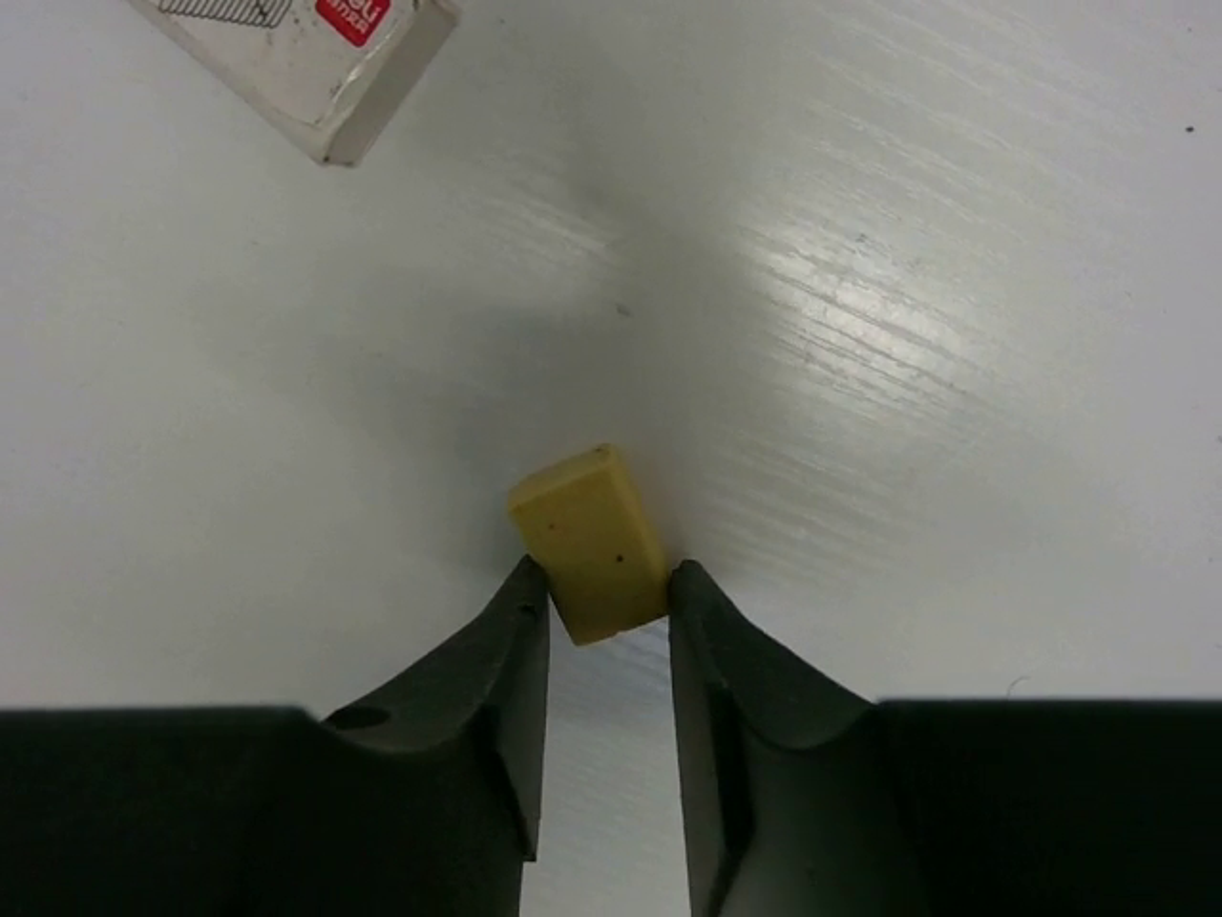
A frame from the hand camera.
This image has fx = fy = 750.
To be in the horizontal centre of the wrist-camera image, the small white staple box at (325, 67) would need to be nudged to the right.
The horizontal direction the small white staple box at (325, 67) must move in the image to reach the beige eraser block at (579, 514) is right.
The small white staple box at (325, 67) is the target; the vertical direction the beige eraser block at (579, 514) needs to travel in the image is up.
